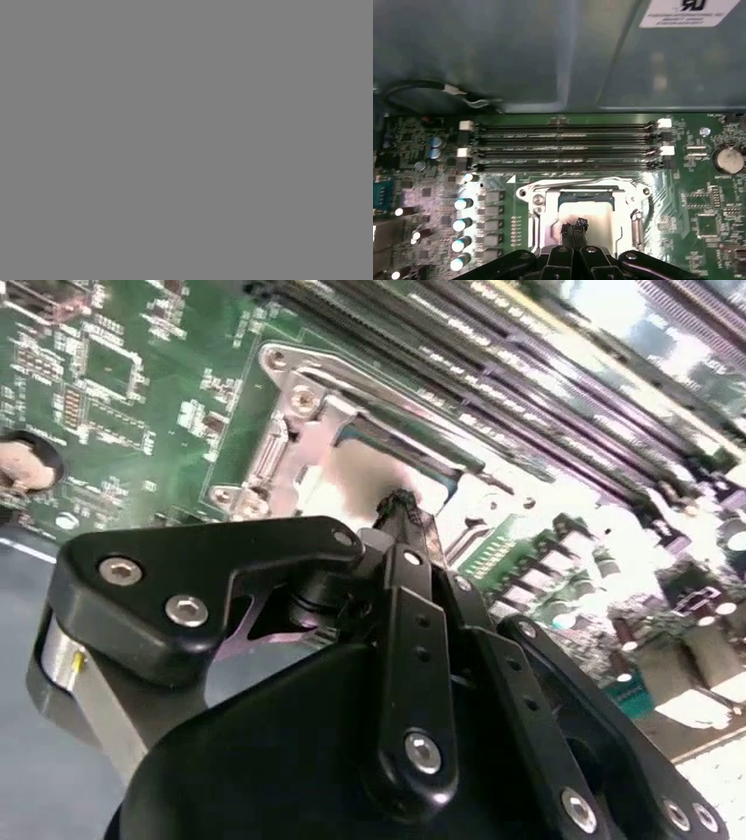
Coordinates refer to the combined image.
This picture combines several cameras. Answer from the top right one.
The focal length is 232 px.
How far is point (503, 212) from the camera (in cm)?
17.7
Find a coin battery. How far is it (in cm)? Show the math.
Position in the image: (727, 159)
Edges: (728, 147), (728, 173)
Apparent size = 173 - 147 = 26 px
Real size ≈ 2.1 cm
Distance = focal length · real size / apparent size = 232 · 2.1 / 26 = 18.7 cm
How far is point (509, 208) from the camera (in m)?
0.178
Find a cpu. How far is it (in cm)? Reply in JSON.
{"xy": [598, 214], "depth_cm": 16.9}
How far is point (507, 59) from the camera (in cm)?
11.7
